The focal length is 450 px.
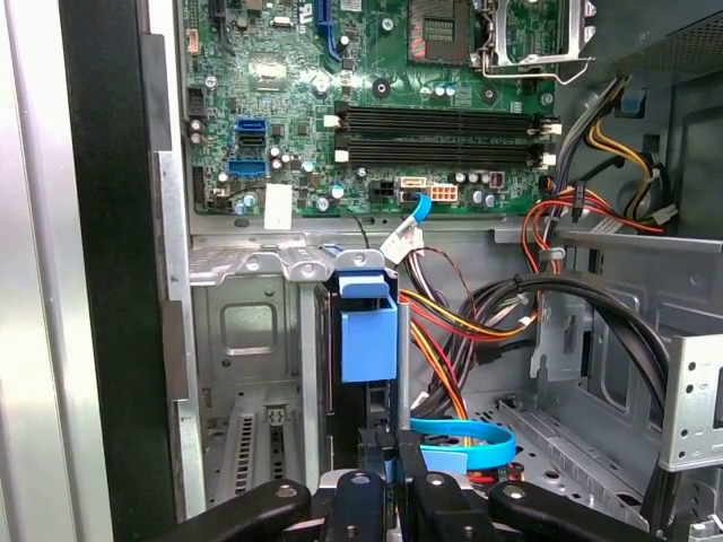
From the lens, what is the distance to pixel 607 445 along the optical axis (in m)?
0.279

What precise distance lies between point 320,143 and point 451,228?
0.361 feet

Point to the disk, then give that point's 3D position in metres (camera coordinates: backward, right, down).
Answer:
(367, 332), at (-0.161, 0.002, 0.020)

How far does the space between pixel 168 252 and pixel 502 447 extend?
13.9 centimetres

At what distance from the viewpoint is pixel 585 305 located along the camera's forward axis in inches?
11.82

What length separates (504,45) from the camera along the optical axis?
0.956ft

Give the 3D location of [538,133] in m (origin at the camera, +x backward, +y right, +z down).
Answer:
(-0.302, 0.120, -0.097)

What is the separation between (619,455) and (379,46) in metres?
0.294

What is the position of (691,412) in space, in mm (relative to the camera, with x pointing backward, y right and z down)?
(-191, 143, 59)

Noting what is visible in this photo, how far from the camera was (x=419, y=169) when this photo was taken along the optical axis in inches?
11.75

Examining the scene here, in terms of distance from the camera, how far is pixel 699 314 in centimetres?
21.2

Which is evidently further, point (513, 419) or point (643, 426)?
point (513, 419)

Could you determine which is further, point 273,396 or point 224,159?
point 273,396

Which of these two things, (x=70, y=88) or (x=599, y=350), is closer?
(x=70, y=88)

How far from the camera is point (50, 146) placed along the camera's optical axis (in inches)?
4.65

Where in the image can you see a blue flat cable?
(463, 434)

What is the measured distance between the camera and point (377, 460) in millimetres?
141

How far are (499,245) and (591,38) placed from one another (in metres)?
0.146

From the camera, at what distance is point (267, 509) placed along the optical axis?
0.096 metres
